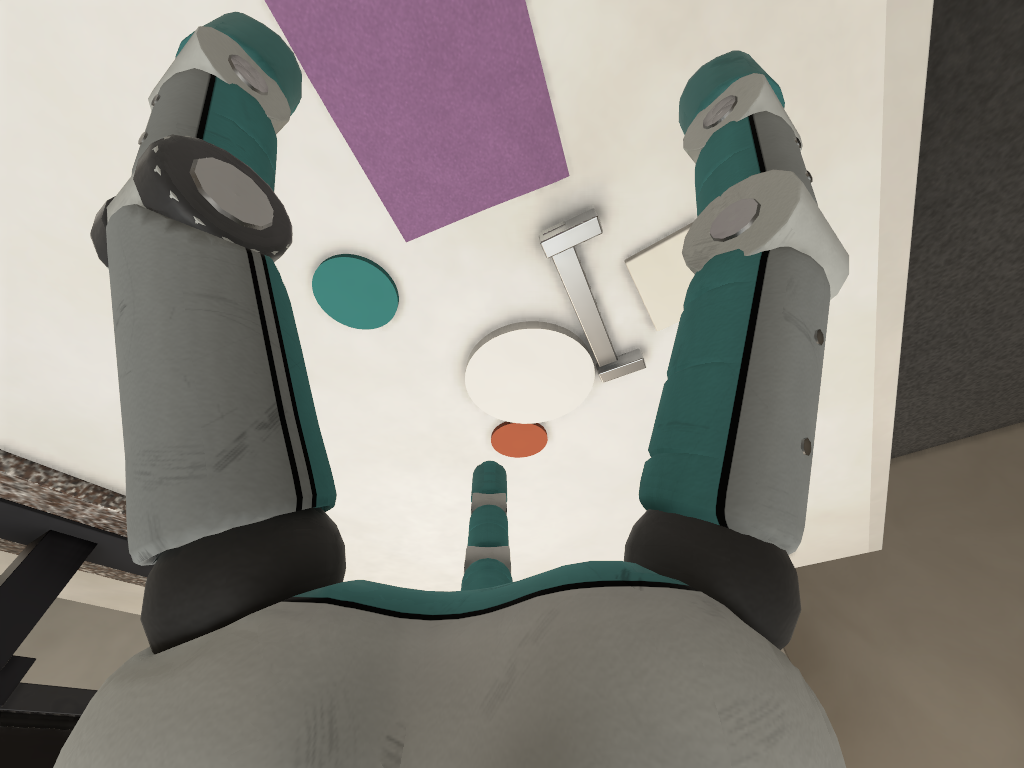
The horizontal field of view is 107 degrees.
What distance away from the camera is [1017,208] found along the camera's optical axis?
1.087 metres

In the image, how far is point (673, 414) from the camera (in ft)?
0.165

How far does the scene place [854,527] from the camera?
81.1 cm

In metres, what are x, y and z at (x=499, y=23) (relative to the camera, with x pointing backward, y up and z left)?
(-0.257, 0.244, 0.008)

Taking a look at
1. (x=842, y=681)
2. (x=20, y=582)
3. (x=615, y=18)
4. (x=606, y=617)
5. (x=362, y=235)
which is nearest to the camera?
(x=606, y=617)

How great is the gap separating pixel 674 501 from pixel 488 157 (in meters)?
0.336

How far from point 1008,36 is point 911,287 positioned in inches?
25.91

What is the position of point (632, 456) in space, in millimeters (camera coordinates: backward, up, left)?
(-610, -116, -194)

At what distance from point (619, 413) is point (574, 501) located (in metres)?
0.246

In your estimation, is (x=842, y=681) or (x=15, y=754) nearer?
(x=15, y=754)

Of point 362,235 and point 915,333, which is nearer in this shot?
point 362,235

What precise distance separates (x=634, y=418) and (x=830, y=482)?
1.432 ft

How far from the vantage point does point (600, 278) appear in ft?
1.283

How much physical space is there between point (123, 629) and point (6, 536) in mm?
1299

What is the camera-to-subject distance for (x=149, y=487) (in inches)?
1.49

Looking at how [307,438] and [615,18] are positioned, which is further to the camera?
[615,18]

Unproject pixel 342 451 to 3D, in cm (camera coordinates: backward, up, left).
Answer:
(-58.2, -10.3, 26.0)

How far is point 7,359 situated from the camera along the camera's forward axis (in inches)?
17.48

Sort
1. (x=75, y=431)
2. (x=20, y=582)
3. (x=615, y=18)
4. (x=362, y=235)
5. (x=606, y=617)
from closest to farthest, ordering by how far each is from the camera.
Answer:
(x=606, y=617), (x=615, y=18), (x=362, y=235), (x=75, y=431), (x=20, y=582)

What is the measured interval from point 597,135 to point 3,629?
1.053m

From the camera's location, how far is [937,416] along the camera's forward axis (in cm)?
172.6

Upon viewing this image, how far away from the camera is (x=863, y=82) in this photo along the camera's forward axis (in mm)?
285

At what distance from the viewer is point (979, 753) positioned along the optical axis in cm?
132.6
